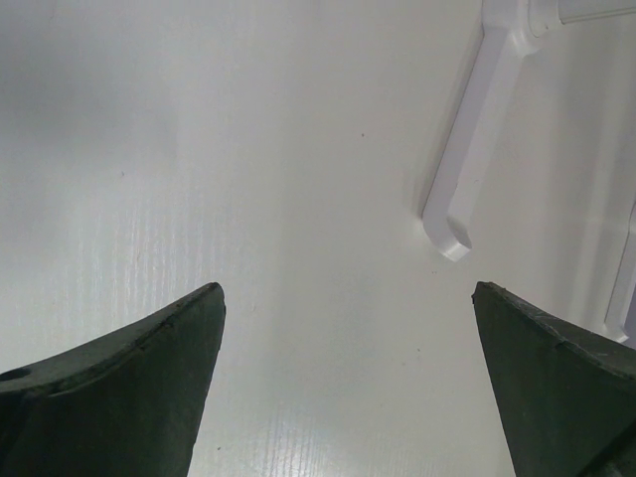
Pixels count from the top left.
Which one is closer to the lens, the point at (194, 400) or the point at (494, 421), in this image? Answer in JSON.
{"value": "point at (194, 400)"}
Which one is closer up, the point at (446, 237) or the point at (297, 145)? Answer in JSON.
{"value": "point at (297, 145)"}
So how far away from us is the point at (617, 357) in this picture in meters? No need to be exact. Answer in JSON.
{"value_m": 0.08}
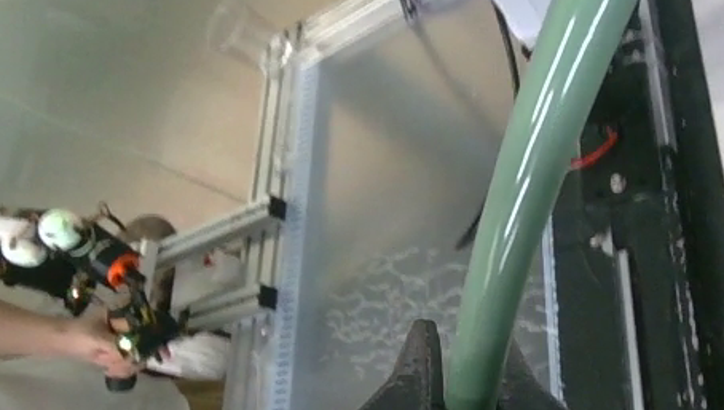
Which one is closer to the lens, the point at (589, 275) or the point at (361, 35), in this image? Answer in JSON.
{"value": "point at (589, 275)"}
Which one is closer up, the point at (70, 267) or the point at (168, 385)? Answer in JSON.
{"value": "point at (70, 267)"}
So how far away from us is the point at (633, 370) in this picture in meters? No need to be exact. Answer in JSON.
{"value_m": 0.51}
